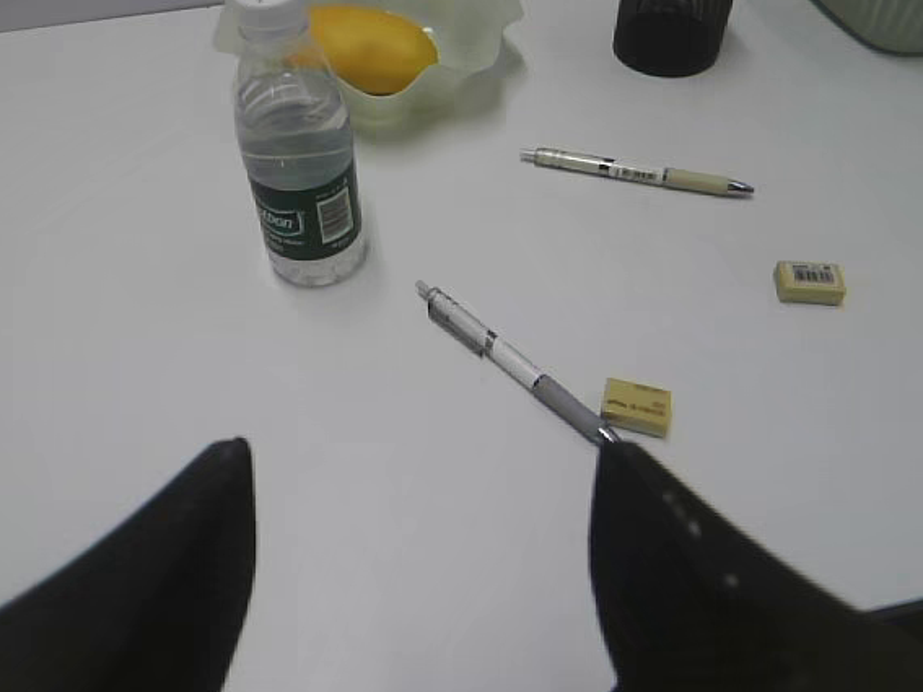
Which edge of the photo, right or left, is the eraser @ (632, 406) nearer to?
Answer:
Right
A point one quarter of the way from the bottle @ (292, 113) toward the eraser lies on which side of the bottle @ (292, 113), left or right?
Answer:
Right
